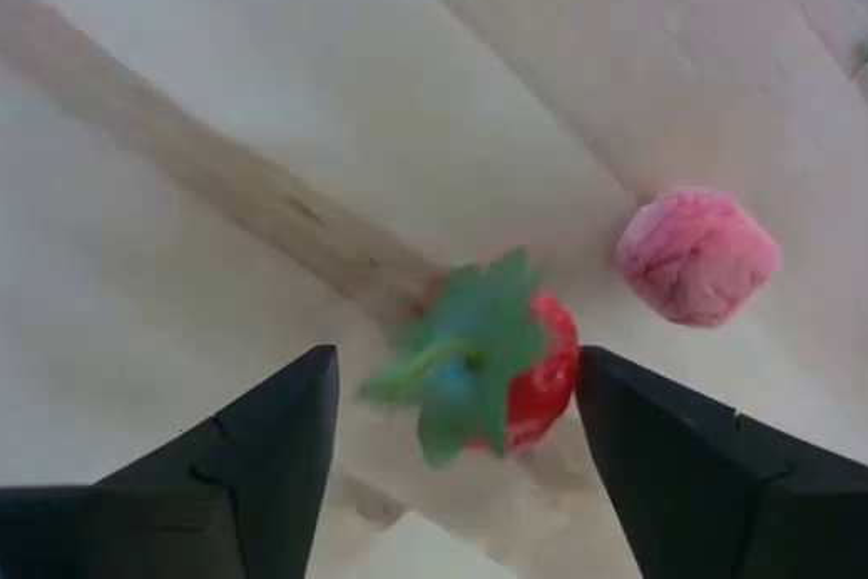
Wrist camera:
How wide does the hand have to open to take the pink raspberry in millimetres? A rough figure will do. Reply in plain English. That'd be about 26 mm.
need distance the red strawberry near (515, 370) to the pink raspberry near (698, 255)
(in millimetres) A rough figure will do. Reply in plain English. approx 39 mm
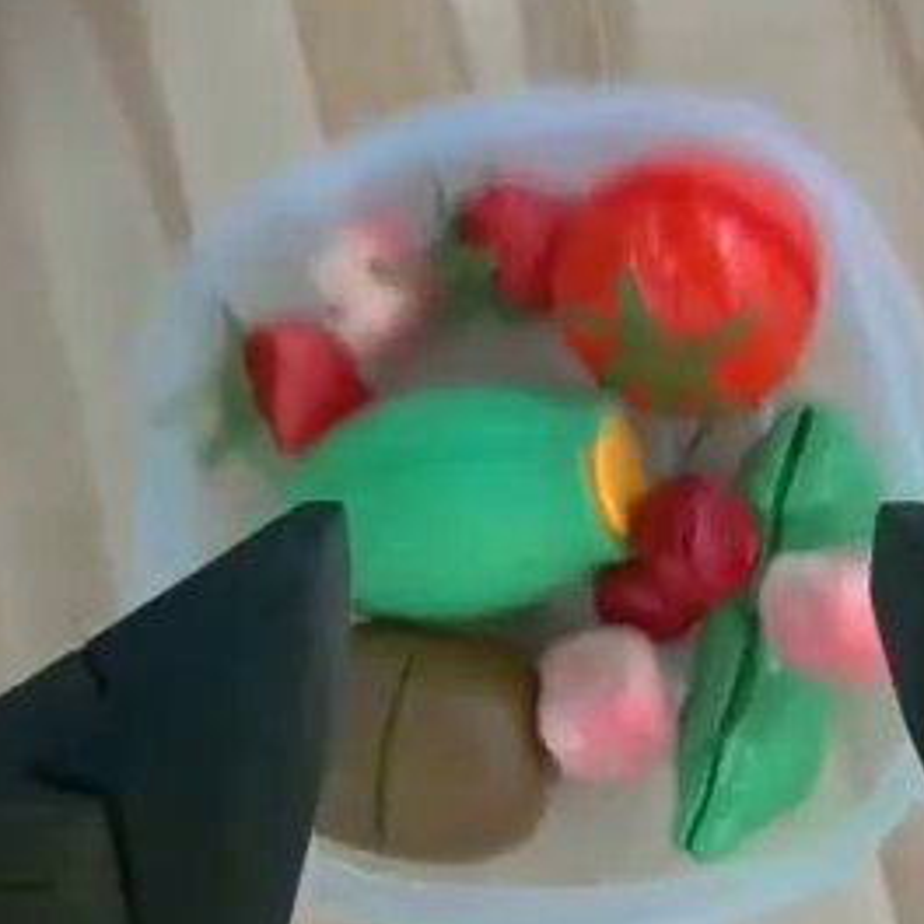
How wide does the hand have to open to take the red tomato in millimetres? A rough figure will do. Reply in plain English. That'd be about 54 mm.
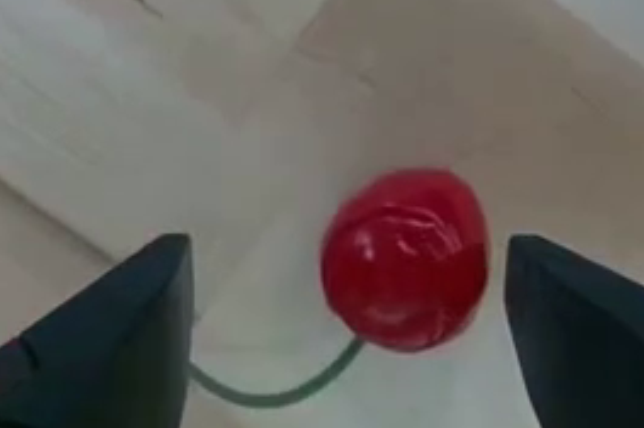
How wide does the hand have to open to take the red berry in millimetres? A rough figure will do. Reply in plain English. That'd be about 23 mm.
